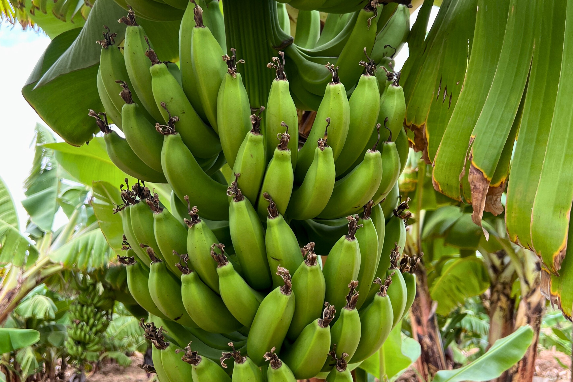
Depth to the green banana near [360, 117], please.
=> Looks like 0.634 m.
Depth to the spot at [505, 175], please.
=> Looks like 0.631 m.
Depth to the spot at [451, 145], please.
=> Looks like 0.653 m.
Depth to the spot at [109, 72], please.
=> Looks like 0.653 m.
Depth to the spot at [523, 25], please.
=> Looks like 0.644 m.
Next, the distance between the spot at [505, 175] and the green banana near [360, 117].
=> I'd say 0.190 m.
